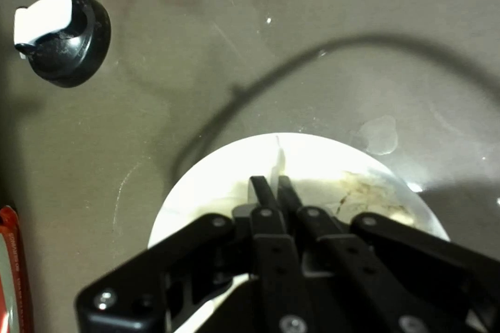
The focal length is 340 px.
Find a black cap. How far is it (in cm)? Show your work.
Position in the image: (85, 55)
Endpoints: (14, 43), (110, 43)
Apparent span = 110 - 14 = 96 px
Physical span ≈ 8.6 cm
Distance from the camera = focal length * physical span / apparent span = 340 * 8.6 / 96 = 30.5 cm
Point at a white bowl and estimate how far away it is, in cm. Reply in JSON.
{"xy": [310, 150], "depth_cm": 17.3}
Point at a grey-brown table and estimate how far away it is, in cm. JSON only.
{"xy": [83, 159], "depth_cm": 33.1}
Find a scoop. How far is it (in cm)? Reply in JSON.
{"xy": [275, 171], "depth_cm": 17.6}
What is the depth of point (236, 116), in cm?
27.0
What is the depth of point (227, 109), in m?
0.27
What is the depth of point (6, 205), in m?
0.36
